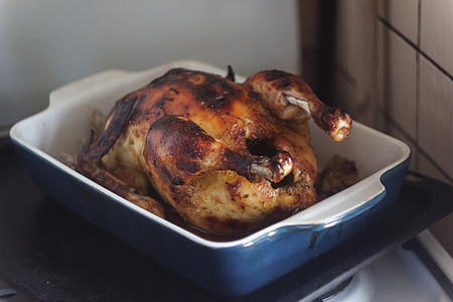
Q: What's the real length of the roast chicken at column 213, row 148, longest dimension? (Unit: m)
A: Approx. 0.249 metres.
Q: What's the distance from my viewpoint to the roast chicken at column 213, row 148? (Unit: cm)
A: Approx. 84.1 centimetres.
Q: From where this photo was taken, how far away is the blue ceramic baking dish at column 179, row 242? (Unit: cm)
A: Approx. 81.7 centimetres.
